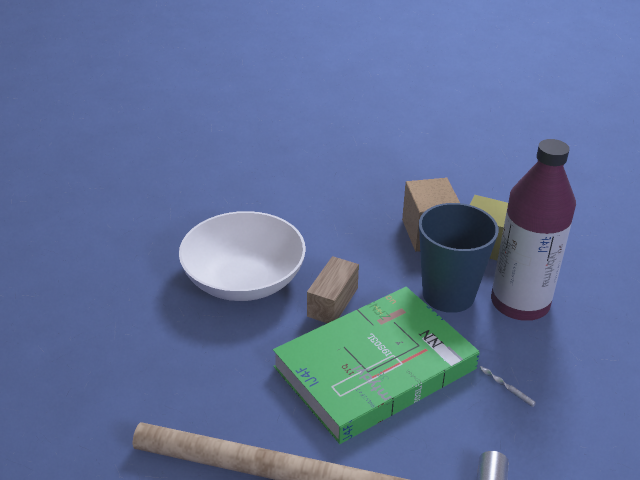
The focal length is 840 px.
Would you say the cup at pixel column 452, row 266 sits under 200 cm away from the camera? -> Yes.
Camera distance of the block at pixel column 332, row 290? -> 91 cm.
Given the spot at pixel column 286, row 343 and the bowl at pixel column 242, row 255, return the one farther from the camera. -> The bowl at pixel column 242, row 255.
what depth is the spot at pixel column 546, row 141 at -> 84 cm.
Can you estimate how far the bowl at pixel column 242, row 255 is from the cup at pixel column 452, row 266? -> 26 cm.
The spot at pixel column 406, row 199 vs the spot at pixel column 133, row 440, which is nearer the lens? -> The spot at pixel column 133, row 440.
Is the spot at pixel column 203, row 237 nearer to the camera than the spot at pixel column 471, row 114, or the other way round? -> The spot at pixel column 203, row 237.
